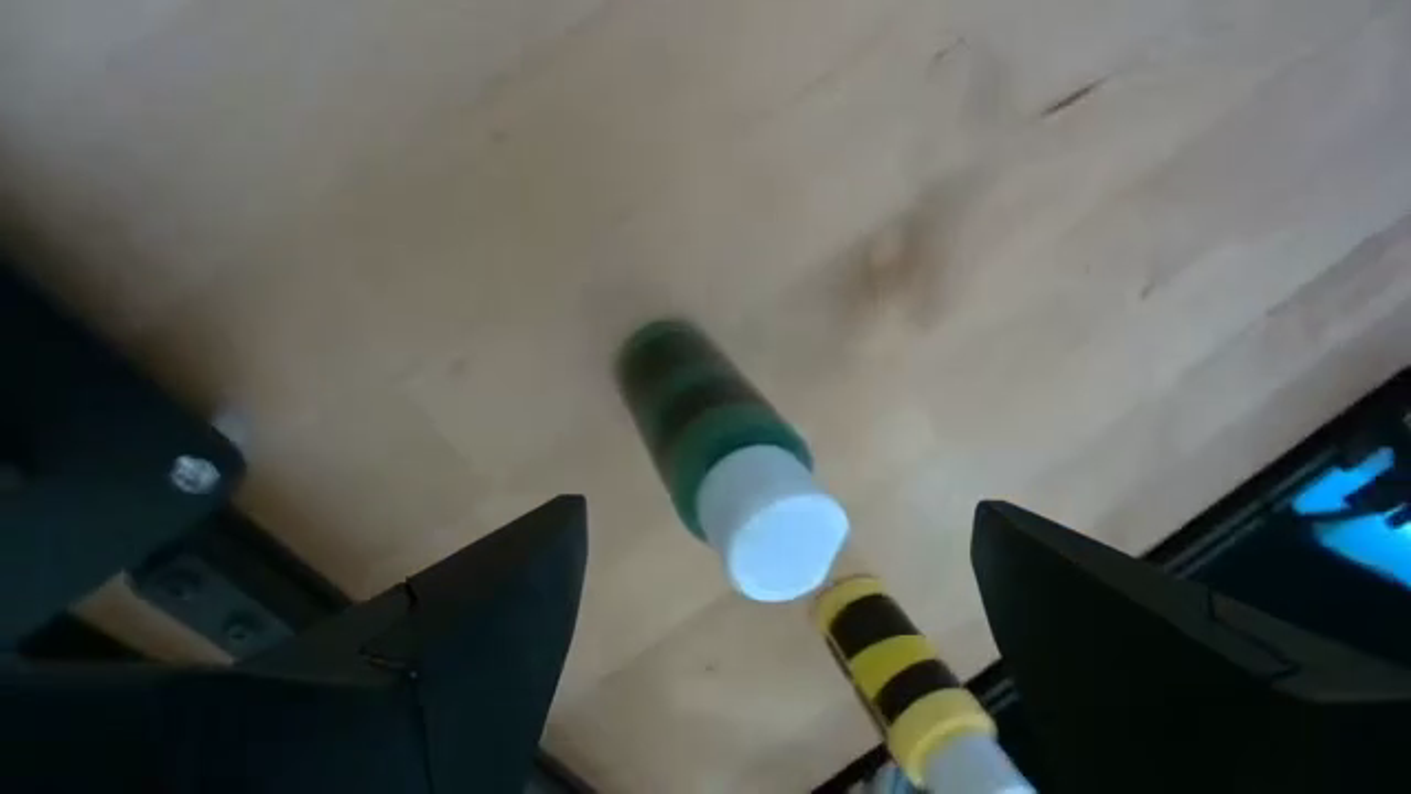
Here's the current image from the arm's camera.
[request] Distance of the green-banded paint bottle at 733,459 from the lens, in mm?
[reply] About 154 mm.
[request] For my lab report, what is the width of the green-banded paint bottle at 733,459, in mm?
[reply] Maybe 30 mm.
